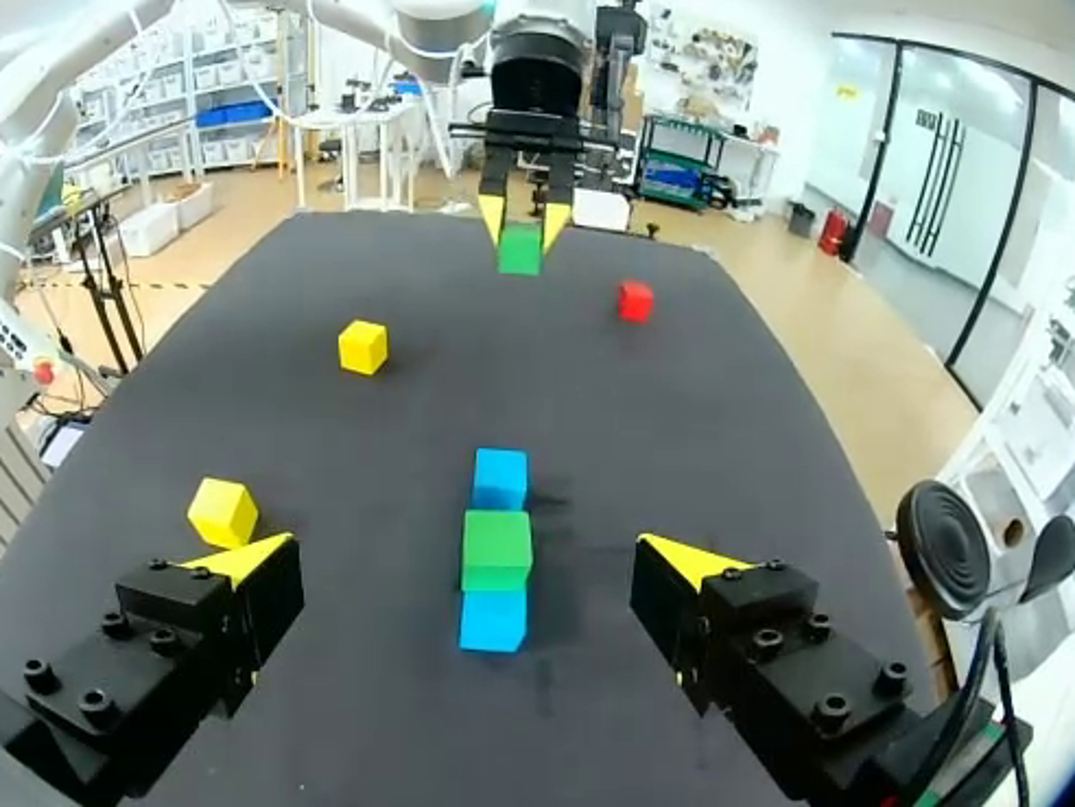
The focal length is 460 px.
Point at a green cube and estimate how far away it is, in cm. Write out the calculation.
Position in the image: (497, 558)
Endpoints: (464, 551), (532, 551)
Span in pixels = 532 - 464 = 68 px
Actual span ≈ 3.0 cm
Depth = focal length × actual span / span in pixels = 460 × 3.0 / 68 = 20.3 cm
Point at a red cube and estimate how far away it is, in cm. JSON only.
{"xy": [636, 298], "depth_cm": 46.1}
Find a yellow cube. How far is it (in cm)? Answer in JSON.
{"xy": [223, 510], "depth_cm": 22.4}
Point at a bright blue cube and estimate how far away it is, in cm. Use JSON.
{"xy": [501, 471], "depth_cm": 26.8}
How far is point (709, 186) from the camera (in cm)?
360.6
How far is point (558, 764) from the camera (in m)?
0.159
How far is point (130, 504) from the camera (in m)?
0.245
